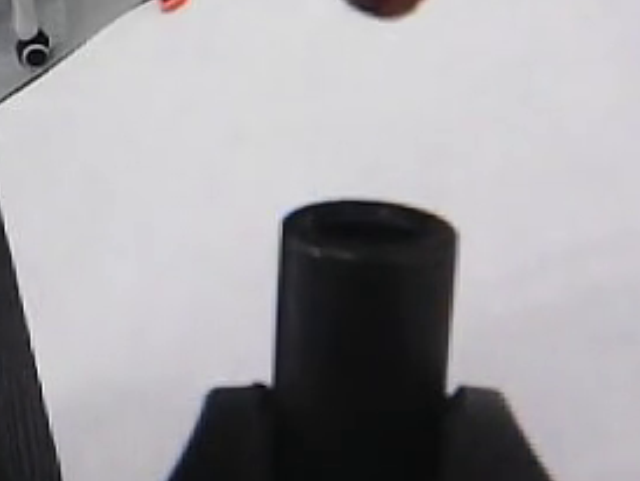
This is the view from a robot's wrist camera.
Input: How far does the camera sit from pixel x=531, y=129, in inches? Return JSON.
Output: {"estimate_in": 17.5}
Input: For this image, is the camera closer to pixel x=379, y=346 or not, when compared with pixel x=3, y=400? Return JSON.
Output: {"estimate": true}
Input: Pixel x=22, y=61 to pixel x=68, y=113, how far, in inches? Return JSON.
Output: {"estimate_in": 55.4}
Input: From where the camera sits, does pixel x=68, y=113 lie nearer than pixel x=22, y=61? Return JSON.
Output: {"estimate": true}
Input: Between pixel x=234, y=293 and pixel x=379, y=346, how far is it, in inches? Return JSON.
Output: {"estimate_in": 14.8}
